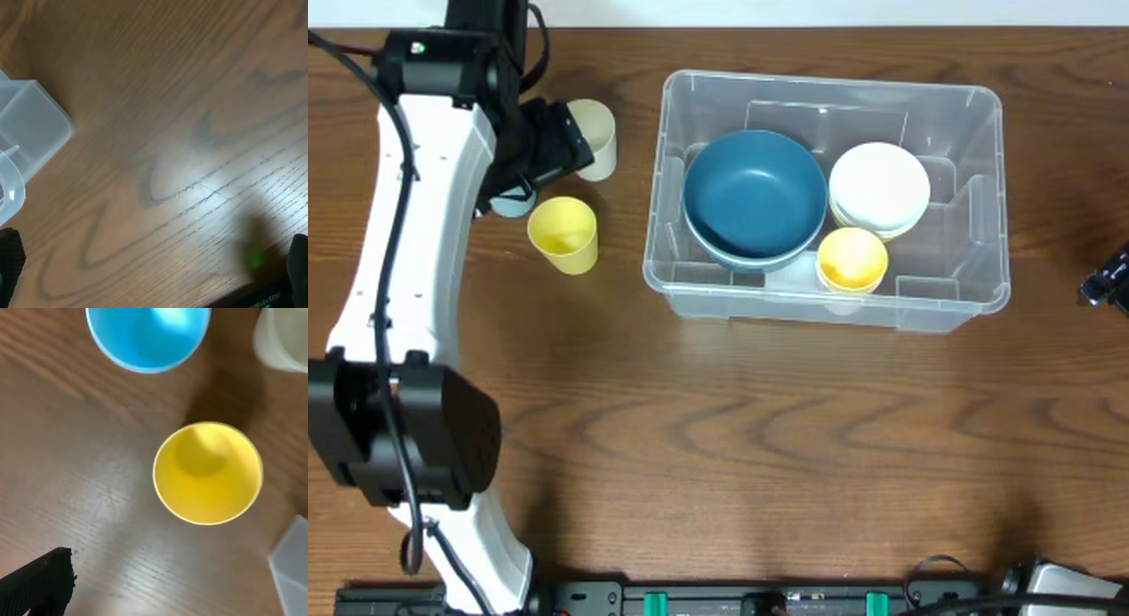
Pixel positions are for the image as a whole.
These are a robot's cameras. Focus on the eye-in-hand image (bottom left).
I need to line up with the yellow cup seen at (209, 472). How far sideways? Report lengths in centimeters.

1.5 cm right or so.

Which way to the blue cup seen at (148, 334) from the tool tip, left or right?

My answer: left.

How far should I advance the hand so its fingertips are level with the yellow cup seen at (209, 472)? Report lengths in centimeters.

About 17.6 cm.

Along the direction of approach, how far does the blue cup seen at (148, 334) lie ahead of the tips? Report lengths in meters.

Close to 0.206 m.

